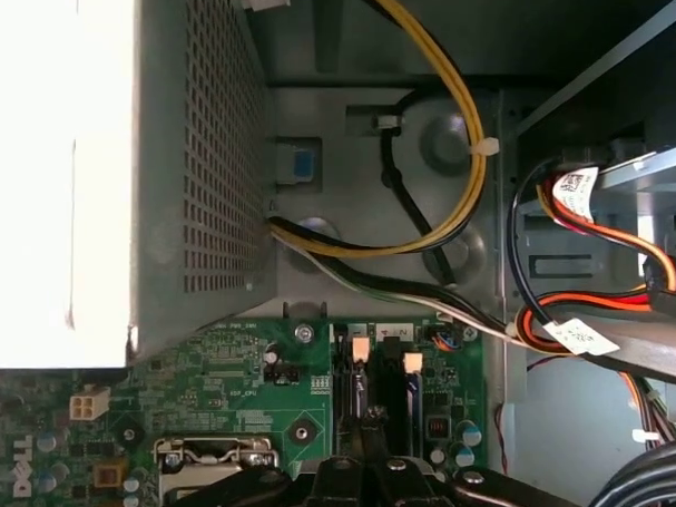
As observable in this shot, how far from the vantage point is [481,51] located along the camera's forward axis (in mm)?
173

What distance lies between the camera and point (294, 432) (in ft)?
0.625

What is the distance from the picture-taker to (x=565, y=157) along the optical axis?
0.138 metres

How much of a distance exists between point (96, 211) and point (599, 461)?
0.799 feet

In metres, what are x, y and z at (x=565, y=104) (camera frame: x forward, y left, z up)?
(0.162, -0.083, 0.055)

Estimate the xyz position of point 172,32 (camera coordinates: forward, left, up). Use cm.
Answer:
(6.6, 2.5, 3.3)

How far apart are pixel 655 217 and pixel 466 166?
3.57 inches

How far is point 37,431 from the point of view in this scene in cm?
18.8

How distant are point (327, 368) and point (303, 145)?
0.337 ft

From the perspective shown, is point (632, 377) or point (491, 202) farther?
point (491, 202)

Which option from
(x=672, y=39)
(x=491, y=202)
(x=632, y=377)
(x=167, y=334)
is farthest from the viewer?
(x=491, y=202)

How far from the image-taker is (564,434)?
0.689ft

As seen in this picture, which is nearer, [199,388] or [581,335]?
[581,335]

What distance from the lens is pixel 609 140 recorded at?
0.453 ft

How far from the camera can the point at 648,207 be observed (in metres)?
0.184

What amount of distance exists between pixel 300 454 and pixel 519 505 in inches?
4.77

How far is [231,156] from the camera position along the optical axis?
109 mm

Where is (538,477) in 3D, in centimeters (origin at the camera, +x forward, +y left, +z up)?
(20.8, -9.6, -10.7)

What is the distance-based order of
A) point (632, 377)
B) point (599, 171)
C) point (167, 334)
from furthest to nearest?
1. point (632, 377)
2. point (599, 171)
3. point (167, 334)

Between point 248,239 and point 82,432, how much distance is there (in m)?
0.130

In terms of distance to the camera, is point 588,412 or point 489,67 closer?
point 489,67

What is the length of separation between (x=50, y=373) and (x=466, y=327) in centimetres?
18.3

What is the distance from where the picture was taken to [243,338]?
19.3 cm
